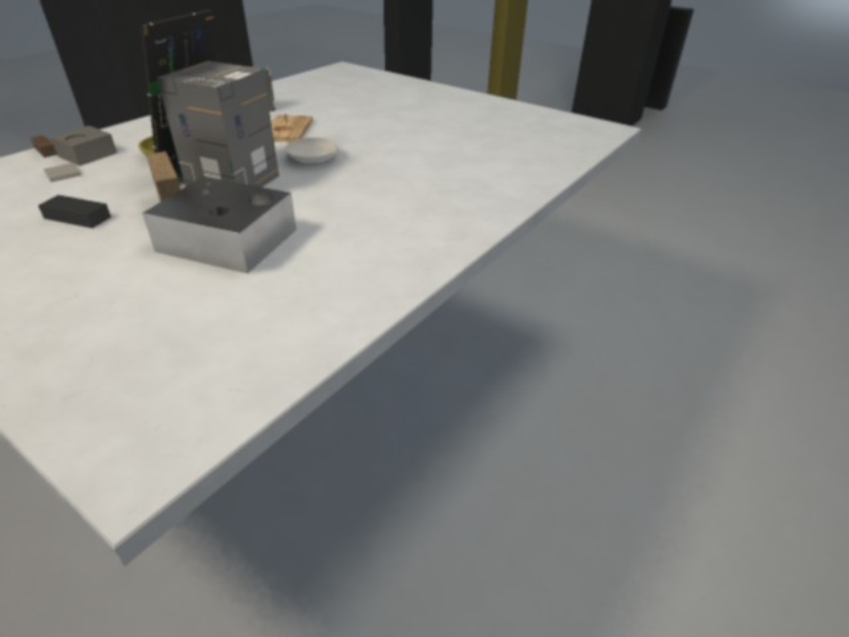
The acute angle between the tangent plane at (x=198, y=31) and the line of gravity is 13 degrees.
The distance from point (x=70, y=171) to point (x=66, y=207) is 17.9cm.
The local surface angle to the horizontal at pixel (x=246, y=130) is 90 degrees.
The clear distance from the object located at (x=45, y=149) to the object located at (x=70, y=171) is 7.2cm.
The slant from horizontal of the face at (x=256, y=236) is 90 degrees.
